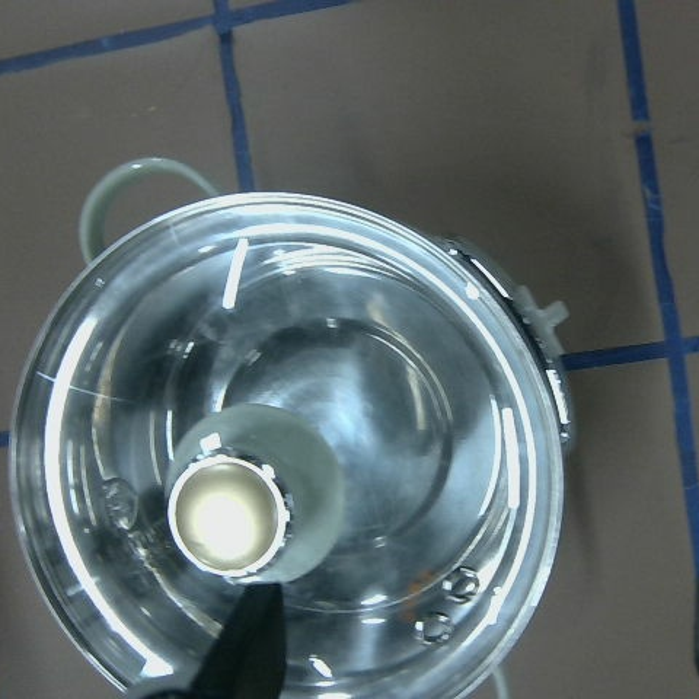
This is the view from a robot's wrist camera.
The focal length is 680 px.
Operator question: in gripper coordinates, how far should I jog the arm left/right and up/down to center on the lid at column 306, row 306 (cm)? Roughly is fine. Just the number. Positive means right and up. (-8, 6)
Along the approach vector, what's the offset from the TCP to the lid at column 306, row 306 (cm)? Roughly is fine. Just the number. 20
